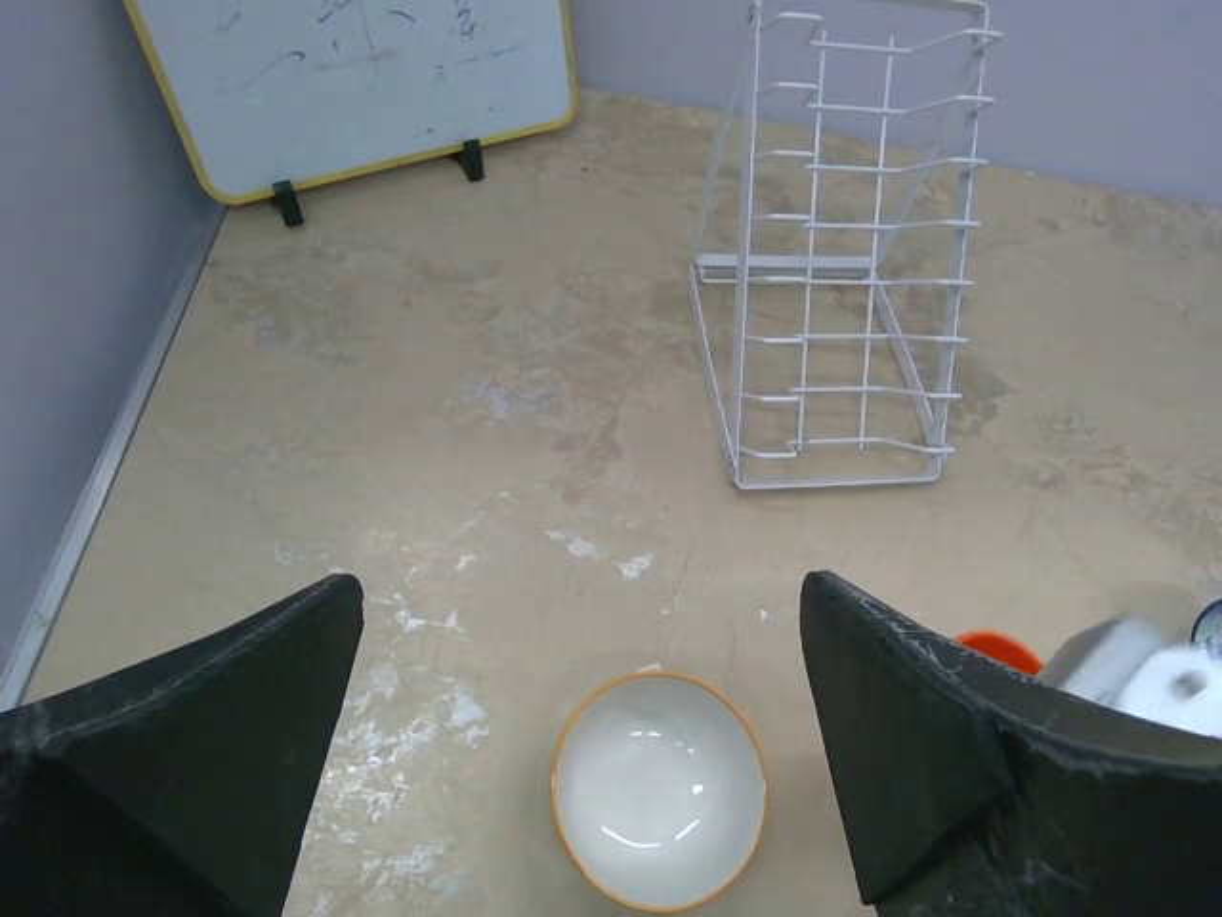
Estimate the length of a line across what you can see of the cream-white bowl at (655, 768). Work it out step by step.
Actual size ≈ 10.9 cm
Edges: (552, 791), (764, 791)
Size in the image = 764 − 552 = 212 px
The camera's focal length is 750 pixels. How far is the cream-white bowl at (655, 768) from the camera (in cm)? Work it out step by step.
Distance = focal length × actual size ÷ size in the image = 750 × 10.9 ÷ 212 = 38.6 cm
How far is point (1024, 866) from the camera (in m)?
0.066
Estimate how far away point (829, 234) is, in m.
0.636
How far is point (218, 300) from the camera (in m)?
0.515
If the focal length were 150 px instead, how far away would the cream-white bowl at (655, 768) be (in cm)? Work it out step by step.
Distance = focal length × actual size ÷ size in the image = 150 × 10.9 ÷ 212 = 7.7 cm
